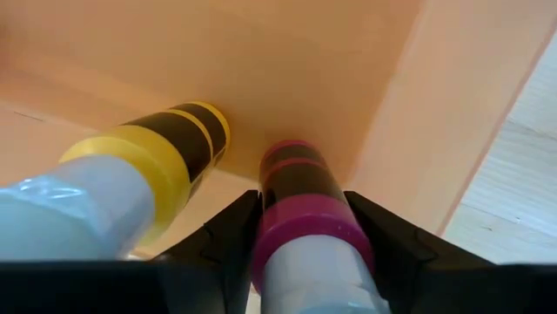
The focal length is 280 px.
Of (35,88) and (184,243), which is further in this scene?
(35,88)

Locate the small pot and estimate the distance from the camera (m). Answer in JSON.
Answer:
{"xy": [310, 217], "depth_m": 0.069}

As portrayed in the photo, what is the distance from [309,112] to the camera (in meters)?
0.143

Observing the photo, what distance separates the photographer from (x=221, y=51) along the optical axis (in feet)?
0.450

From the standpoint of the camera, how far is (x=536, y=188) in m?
0.148

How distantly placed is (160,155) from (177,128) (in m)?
0.021

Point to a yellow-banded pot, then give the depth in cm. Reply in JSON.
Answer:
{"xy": [165, 166], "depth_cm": 7.8}

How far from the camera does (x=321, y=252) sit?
0.063 meters

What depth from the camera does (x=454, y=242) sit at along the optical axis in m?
0.160

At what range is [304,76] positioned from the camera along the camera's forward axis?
0.138 meters

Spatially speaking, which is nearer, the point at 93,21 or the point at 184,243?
the point at 184,243

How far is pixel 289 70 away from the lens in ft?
0.452

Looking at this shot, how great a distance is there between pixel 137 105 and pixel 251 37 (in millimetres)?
69

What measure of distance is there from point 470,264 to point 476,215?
0.399 ft

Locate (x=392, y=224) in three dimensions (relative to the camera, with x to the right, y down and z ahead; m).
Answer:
(0.031, 0.019, 0.076)

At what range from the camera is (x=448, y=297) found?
51 millimetres

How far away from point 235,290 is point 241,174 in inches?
3.44

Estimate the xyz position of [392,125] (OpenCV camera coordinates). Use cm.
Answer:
(5.8, -1.5, 14.3)
